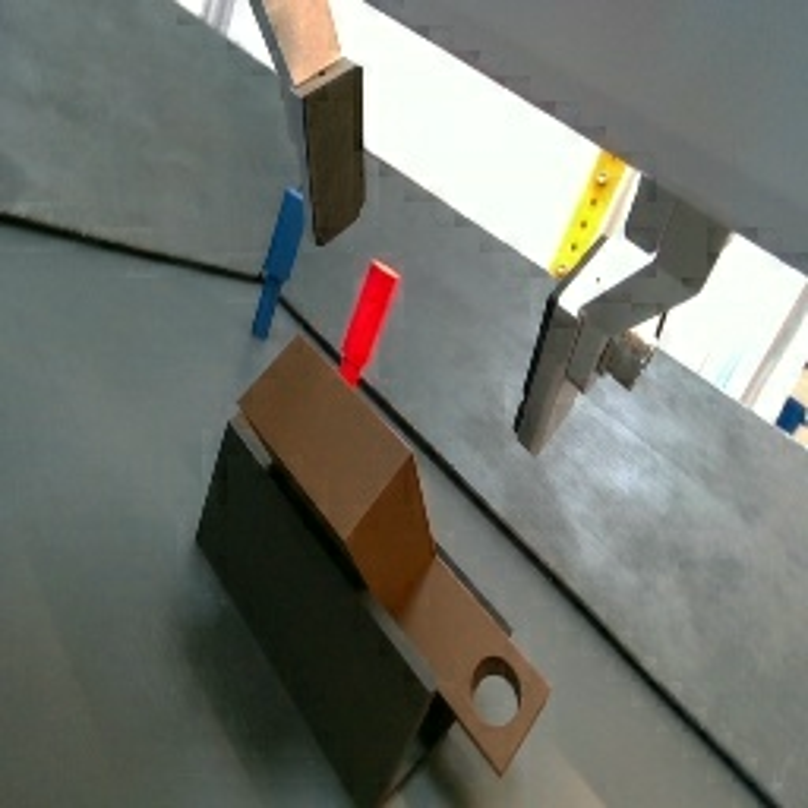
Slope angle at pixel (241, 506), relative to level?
89°
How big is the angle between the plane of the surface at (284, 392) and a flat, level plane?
50°
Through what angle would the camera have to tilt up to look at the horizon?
17°
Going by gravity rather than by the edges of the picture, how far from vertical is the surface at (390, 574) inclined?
1°
